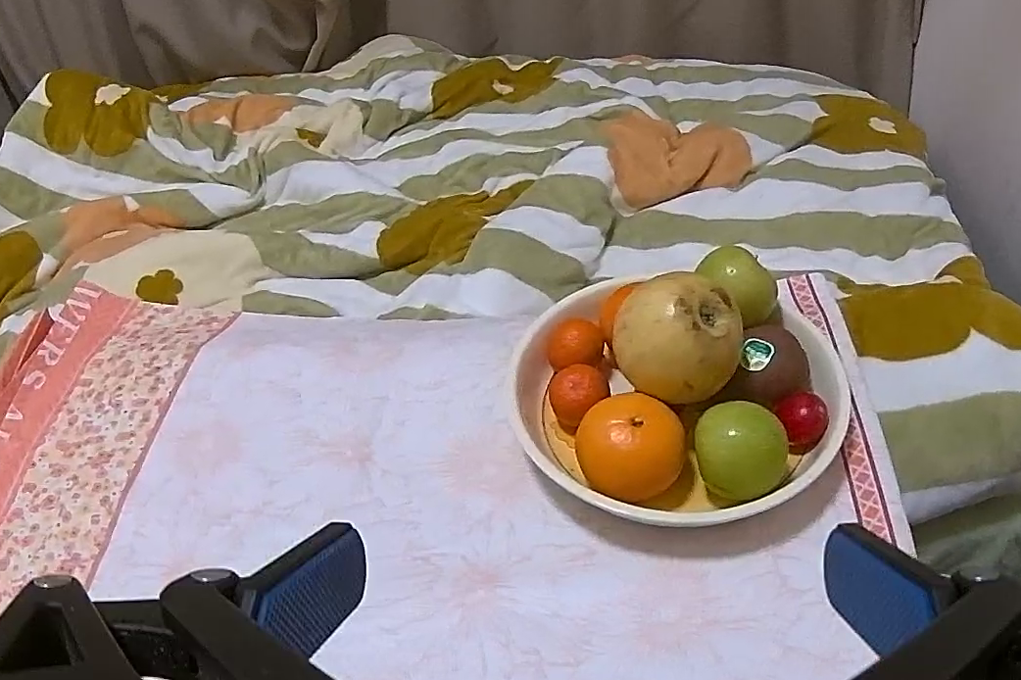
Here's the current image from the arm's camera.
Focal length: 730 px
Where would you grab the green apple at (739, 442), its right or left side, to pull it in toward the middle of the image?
left
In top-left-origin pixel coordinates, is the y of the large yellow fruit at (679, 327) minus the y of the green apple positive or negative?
negative
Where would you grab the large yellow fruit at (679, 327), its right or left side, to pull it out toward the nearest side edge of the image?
right
